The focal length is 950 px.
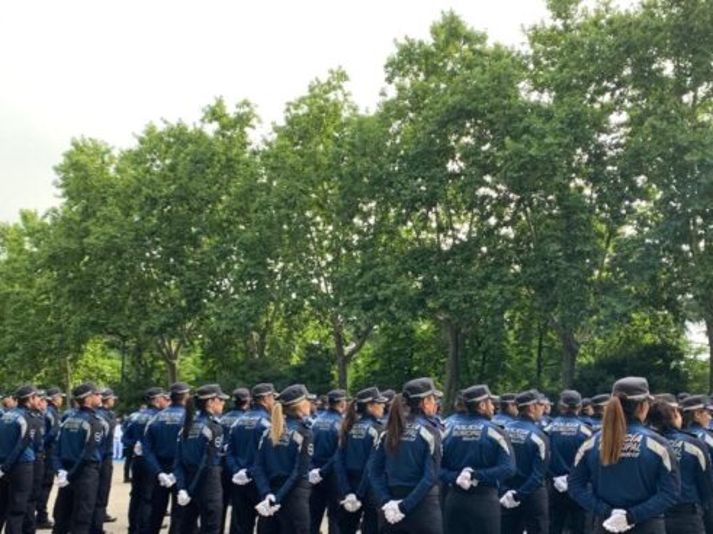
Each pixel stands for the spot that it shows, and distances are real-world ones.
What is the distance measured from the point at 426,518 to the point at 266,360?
33450 millimetres

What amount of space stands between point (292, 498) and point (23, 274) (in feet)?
146

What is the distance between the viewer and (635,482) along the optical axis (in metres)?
6.93

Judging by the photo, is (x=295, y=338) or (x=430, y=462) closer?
(x=430, y=462)

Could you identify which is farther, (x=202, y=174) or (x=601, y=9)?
(x=202, y=174)

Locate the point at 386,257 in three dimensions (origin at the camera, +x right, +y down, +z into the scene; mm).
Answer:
(1149, -355, 35669)

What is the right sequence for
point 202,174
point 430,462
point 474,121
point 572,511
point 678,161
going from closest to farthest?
point 430,462, point 572,511, point 678,161, point 474,121, point 202,174

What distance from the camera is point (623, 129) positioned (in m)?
31.2

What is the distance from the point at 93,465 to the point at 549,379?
3122cm

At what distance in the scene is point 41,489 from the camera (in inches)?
580

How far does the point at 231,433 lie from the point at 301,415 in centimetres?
135

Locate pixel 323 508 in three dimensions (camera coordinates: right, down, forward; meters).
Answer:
(-0.43, 3.14, 12.35)

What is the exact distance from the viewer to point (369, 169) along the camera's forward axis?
3581 centimetres

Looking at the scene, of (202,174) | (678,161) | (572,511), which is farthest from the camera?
(202,174)

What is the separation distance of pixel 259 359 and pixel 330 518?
95.7ft

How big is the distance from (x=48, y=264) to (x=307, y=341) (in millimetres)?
12813

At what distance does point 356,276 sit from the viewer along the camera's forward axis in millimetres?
35389

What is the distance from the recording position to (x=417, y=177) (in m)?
34.1

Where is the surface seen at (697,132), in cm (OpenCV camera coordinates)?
(1005, -396, 2766)

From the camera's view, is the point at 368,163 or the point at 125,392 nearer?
the point at 368,163

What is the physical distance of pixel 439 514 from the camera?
26.6 ft

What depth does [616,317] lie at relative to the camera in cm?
2910

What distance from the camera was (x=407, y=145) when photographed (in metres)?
35.1
